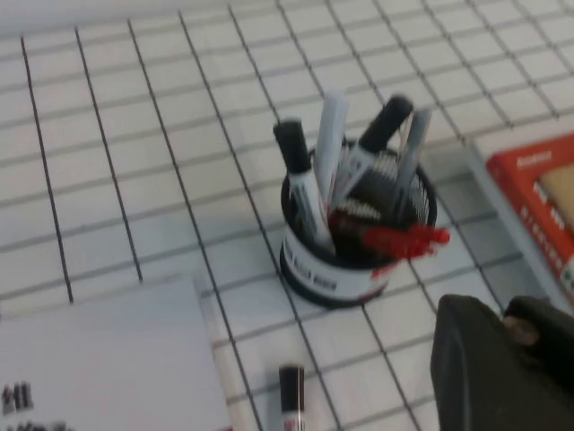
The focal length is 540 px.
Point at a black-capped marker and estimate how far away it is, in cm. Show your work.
Location: (291, 374)
Edges: (280, 398), (303, 397)
Apparent size = √((303 − 280)² + (398 − 397)²) = 23 px
Actual size ≈ 1.4 cm
Depth = focal length × actual size ÷ apparent size = 540 × 1.4 ÷ 23 = 32.9 cm
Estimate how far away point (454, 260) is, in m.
0.41
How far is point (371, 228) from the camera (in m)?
0.31
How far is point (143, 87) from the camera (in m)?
0.48
